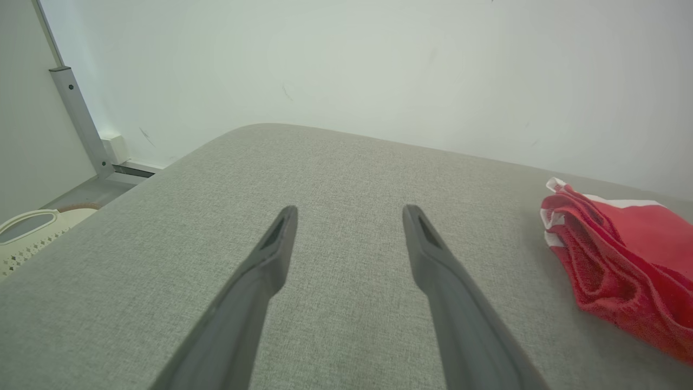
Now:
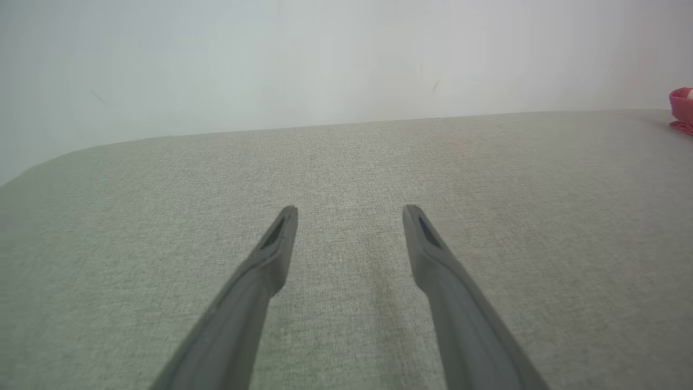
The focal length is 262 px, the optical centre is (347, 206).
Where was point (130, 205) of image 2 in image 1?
[332, 165]
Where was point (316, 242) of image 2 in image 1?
[449, 215]
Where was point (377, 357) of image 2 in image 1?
[481, 272]
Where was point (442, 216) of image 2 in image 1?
[529, 226]
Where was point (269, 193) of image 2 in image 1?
[417, 182]
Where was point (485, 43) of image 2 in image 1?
[596, 117]
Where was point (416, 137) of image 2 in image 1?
[517, 176]
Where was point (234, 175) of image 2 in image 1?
[392, 166]
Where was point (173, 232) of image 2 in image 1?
[363, 186]
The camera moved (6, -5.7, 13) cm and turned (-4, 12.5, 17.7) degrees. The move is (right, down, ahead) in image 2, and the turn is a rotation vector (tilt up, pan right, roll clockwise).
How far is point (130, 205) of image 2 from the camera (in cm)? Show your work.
Same point in image 1: (332, 165)
Lens distortion: too large to triangulate
Estimated depth ~ 20.3 cm
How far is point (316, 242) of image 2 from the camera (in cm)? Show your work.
Same point in image 1: (449, 215)
Lens distortion: small
With the camera's turn undone = (449, 215) rotated by (4, -12.5, -17.7) degrees = (384, 176)
Shift in x = 384 - 316 = 68 px
Pixels from centre = 384 - 347 = 37 px
Depth = (focal length * move right - pixels from centre * move ahead) / shift = (262 * 6 - 37 * 13) / 68 = (1572 - 481) / 68 = 1091 / 68 = 16.0 cm
